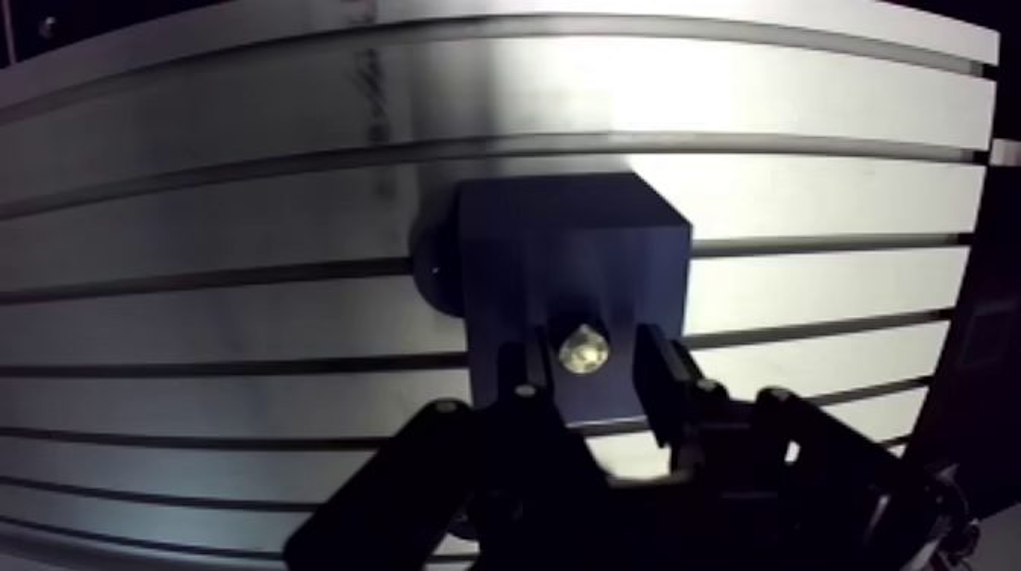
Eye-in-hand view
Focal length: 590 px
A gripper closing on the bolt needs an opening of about 16 millimeters.
